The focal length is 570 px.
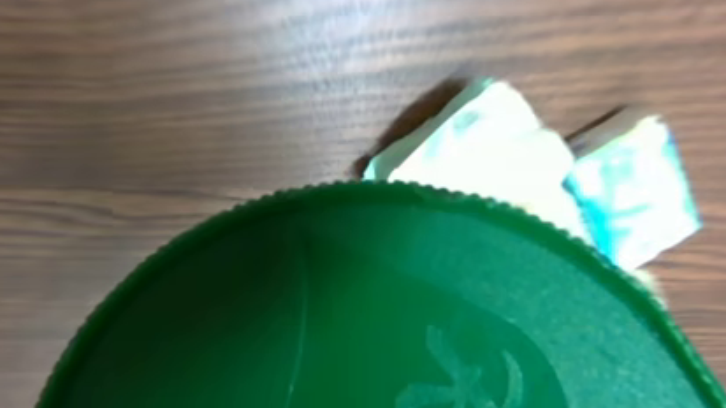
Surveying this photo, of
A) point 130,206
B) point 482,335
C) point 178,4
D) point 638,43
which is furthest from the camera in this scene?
point 638,43

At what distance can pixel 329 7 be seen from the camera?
0.865 feet

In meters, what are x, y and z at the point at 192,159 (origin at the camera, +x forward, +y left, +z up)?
(0.269, 0.081, 0.021)

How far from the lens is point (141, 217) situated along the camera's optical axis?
27.1cm

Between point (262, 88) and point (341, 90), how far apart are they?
1.48 inches

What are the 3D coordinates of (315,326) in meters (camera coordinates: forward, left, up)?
(0.058, 0.005, -0.013)

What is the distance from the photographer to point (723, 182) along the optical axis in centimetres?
34.3

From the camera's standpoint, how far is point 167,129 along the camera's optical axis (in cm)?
26.2

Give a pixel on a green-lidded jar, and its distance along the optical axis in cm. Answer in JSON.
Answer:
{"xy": [389, 378], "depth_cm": 5.7}

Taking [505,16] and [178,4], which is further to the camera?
[505,16]

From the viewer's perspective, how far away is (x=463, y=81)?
0.947 feet

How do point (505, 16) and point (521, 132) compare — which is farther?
point (505, 16)

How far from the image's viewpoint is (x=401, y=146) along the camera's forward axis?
0.266 metres

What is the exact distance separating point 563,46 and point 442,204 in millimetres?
265

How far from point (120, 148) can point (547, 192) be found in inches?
7.65

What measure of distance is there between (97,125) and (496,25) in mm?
195

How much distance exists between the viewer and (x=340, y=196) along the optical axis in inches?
2.40

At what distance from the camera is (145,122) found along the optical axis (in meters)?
0.259
